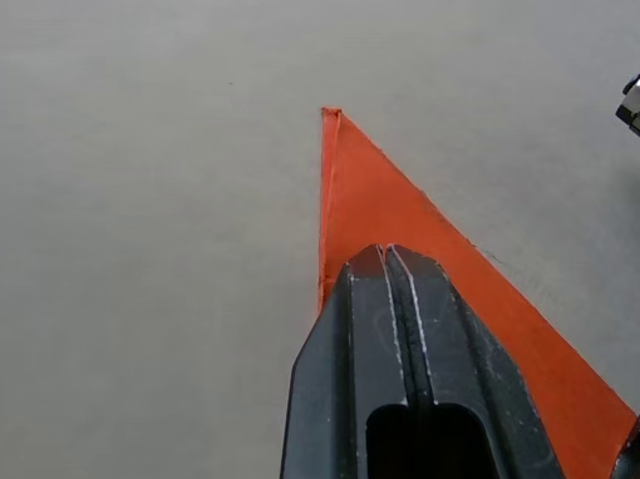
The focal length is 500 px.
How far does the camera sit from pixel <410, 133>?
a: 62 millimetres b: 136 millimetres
b

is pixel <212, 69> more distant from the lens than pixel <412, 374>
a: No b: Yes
b

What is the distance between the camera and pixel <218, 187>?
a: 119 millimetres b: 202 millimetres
a

